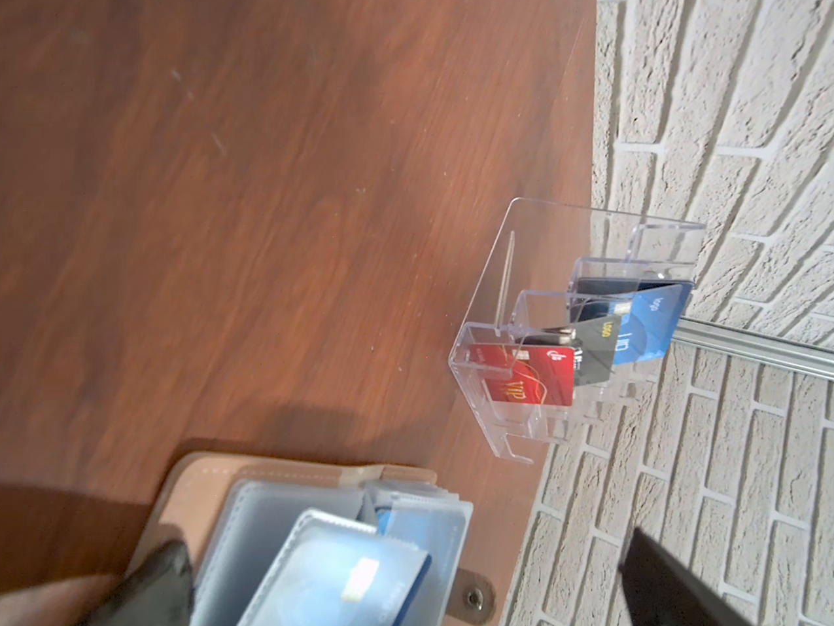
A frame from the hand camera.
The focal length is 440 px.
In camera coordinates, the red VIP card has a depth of 26 cm.
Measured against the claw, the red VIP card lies right.
